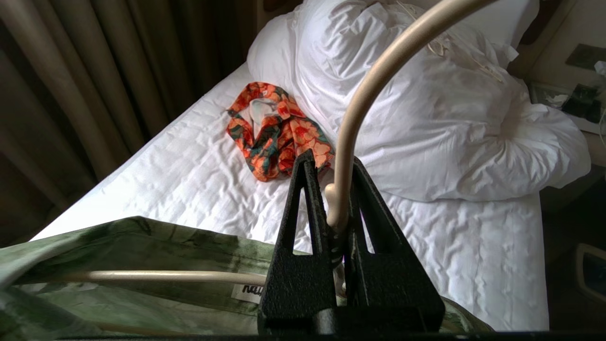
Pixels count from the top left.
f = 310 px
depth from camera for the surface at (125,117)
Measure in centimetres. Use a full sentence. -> The depth of the surface at (125,117) is 150.4 cm.
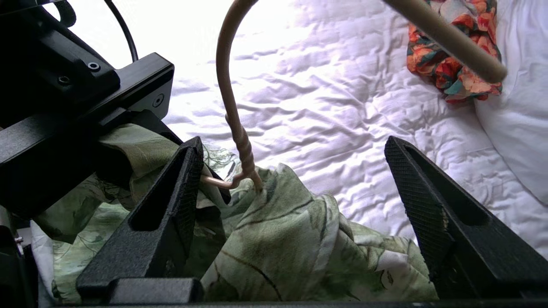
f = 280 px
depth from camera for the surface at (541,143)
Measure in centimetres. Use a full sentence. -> The depth of the surface at (541,143) is 65.4 cm.
